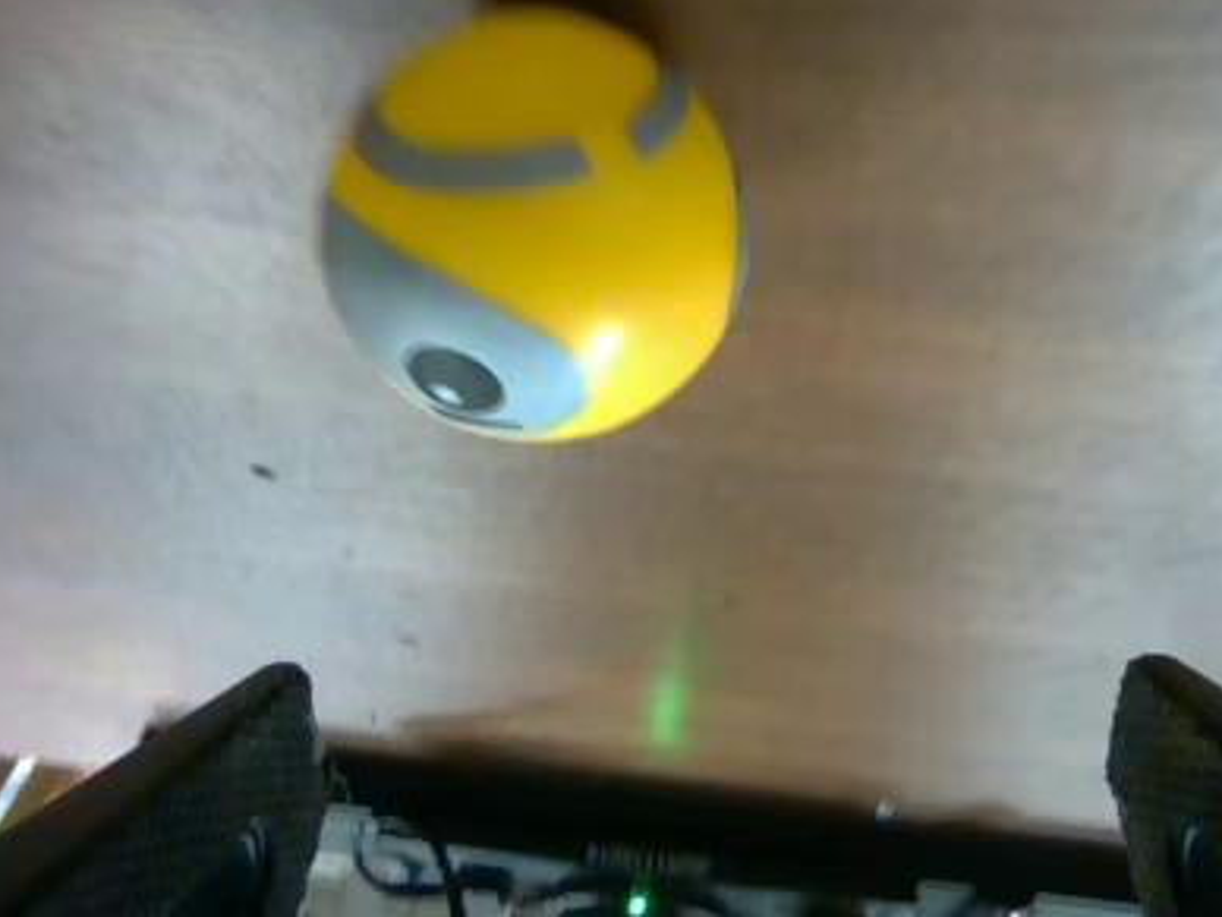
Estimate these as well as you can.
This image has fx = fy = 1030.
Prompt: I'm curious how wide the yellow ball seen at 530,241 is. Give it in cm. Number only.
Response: 5.2

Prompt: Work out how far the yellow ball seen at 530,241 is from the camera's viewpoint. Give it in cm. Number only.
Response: 11.7

